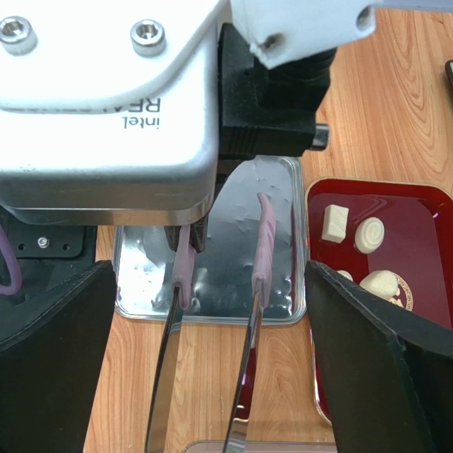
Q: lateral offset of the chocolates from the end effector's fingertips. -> right 16.0 cm
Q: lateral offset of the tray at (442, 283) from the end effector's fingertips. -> right 23.7 cm
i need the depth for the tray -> 41.3 cm
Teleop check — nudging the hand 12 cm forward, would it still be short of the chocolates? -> yes
